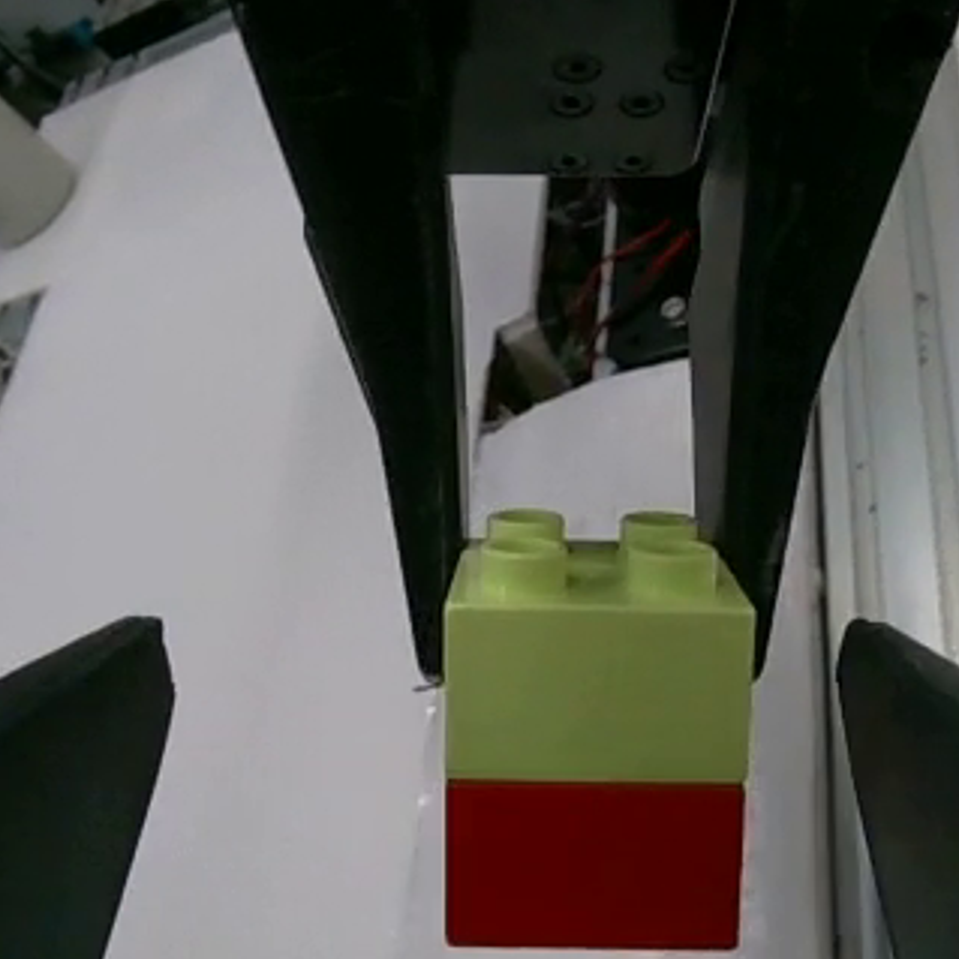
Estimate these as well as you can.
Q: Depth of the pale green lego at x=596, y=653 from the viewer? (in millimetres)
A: ~120 millimetres.
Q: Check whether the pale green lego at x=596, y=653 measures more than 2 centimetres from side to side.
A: Yep.
